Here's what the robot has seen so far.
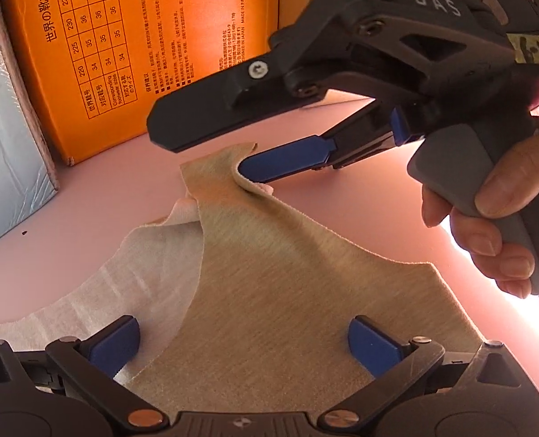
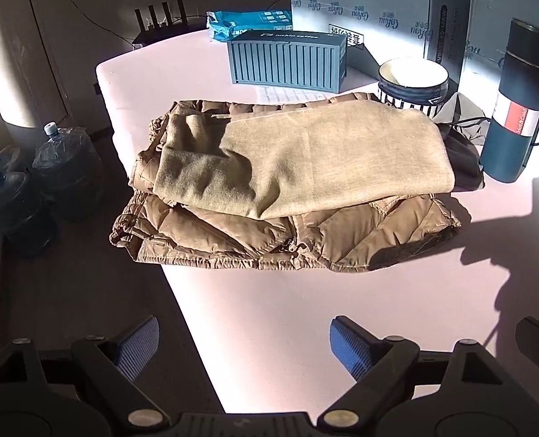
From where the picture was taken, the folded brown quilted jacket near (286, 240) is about 29.1 centimeters away.
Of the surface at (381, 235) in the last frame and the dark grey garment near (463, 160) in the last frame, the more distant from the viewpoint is the dark grey garment near (463, 160) in the last frame.
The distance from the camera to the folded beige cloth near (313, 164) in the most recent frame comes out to 33.0 centimeters.
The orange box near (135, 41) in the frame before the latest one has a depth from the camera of 19.1 centimeters.
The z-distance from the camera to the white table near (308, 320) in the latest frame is 25.4 centimeters.
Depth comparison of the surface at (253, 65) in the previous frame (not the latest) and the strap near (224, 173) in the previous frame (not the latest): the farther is the strap near (224, 173) in the previous frame (not the latest).
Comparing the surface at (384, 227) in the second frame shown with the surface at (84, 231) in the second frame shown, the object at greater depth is the surface at (84, 231) in the second frame shown.
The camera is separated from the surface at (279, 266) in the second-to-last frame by 16.4 centimeters.
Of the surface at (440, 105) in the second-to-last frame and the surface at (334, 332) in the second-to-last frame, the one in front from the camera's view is the surface at (440, 105) in the second-to-last frame.
